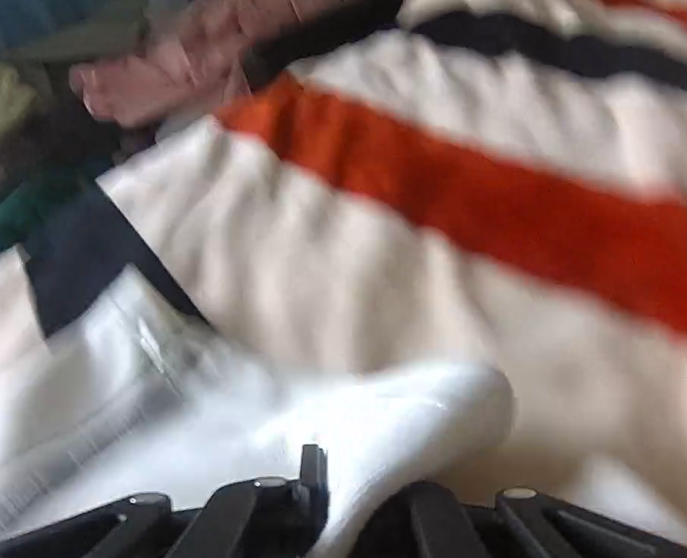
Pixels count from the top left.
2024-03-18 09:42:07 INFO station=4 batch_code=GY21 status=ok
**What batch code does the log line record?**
The log line records the batch code GY21.

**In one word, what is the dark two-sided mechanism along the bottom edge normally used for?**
Gripping

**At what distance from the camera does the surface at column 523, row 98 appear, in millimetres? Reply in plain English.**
Estimated at 367 mm.

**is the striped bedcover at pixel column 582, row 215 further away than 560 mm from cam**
No

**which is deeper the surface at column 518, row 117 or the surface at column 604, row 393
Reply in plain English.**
It's the surface at column 518, row 117.

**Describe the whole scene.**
A large piece of cream fabric with orange and dark stripes fills much of the view. A white, soft-looking material lies in front of it, reaching down to black gripper parts at the bottom. Pink and darker items are blurred together at the upper left.

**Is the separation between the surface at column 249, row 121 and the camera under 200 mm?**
No

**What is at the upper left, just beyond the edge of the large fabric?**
A crumpled pink cloth-like item

